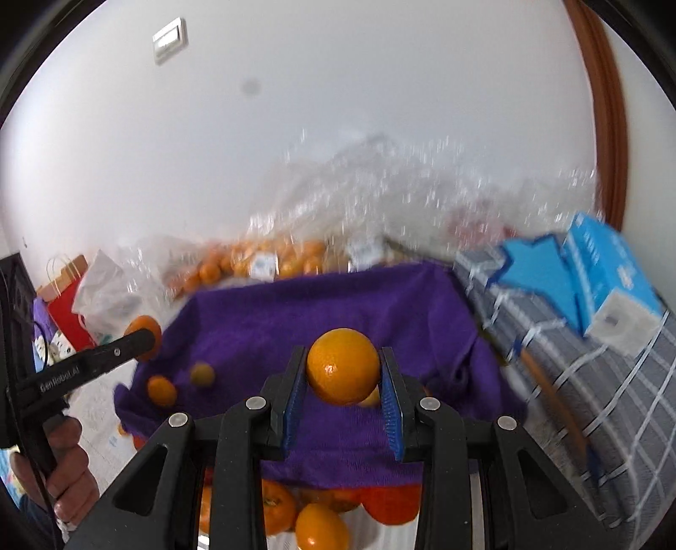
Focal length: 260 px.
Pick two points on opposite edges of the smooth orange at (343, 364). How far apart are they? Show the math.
Actual size ≈ 3.4 cm
Edges: (341, 405), (345, 328)
Apparent size = √((345 - 341)² + (405 - 328)²) = 77 px
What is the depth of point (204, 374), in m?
0.22
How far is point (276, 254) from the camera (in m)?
0.38
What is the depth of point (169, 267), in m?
0.35
